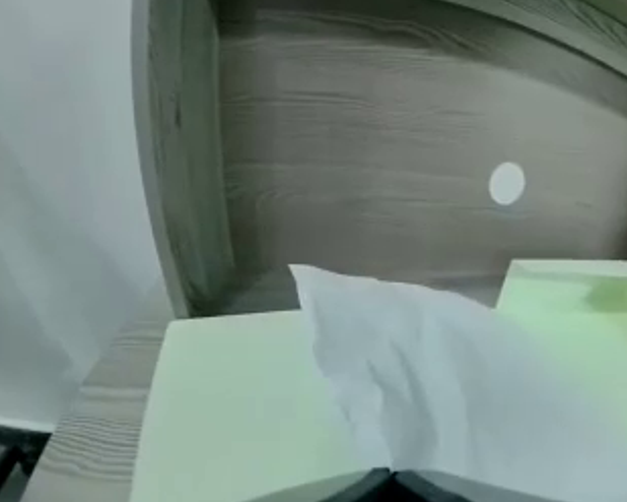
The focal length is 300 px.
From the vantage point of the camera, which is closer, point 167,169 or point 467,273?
point 167,169

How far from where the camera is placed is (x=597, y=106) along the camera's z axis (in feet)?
0.869

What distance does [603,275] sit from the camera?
25.1cm

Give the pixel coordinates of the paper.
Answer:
(496,401)

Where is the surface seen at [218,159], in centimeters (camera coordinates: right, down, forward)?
(-9.4, -9.0, 31.1)

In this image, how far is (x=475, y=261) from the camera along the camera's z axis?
13.99 inches

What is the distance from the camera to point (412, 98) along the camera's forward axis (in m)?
0.289

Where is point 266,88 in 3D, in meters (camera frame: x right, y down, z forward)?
(-0.048, -0.153, 0.292)

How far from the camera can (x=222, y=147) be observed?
1.028ft

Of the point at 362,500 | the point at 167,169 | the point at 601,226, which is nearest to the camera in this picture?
the point at 362,500

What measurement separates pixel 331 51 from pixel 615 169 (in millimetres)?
380

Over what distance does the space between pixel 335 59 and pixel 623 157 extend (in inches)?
14.97

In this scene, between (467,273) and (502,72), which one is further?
(467,273)

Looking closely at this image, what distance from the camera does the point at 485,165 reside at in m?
0.310

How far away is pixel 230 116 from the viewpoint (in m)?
0.303

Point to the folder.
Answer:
[230, 409]

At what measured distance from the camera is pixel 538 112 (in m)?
0.280

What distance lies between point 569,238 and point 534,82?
21.7 centimetres

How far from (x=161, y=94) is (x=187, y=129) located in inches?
1.80
